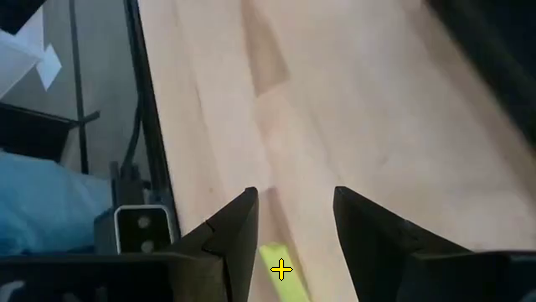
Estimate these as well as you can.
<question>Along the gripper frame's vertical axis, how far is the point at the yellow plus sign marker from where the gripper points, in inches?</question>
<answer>down: 3.0 inches</answer>
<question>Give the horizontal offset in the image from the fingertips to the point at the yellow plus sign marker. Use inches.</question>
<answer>left: 0.2 inches</answer>
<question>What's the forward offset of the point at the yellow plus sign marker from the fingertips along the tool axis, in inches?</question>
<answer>about 1.6 inches</answer>
